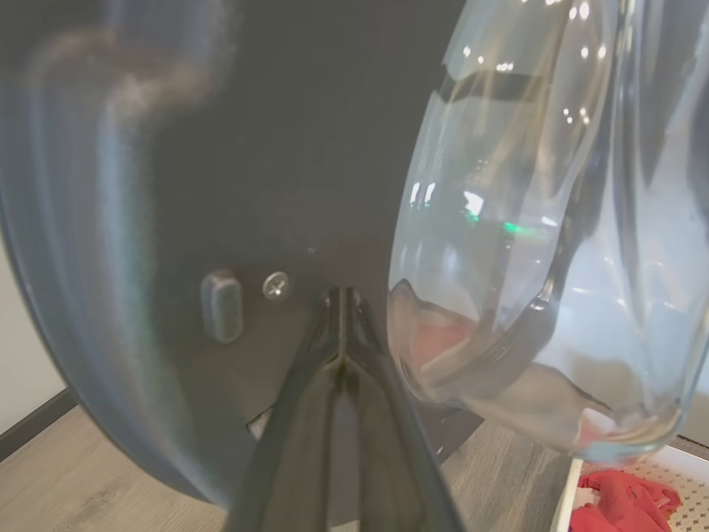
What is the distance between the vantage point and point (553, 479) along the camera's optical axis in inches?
20.79

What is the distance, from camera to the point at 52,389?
726 mm

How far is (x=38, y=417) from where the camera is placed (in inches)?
27.66

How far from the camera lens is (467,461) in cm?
56.3

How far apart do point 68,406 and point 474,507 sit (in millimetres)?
791

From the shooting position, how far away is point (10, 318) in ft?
2.086

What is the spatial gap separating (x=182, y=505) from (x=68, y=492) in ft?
0.702

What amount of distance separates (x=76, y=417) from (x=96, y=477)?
18.7cm

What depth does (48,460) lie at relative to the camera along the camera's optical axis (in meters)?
0.635

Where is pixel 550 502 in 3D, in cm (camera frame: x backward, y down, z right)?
(-50.5, 33.2, 27.4)

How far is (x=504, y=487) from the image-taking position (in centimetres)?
52.9

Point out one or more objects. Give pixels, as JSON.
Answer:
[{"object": "glass bowl", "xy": [548, 222]}]

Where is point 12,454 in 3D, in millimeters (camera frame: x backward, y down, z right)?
(-658, 354, -641)

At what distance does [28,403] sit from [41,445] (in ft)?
0.295

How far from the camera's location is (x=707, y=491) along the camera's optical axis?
401 mm

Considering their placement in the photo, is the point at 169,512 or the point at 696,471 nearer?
the point at 696,471
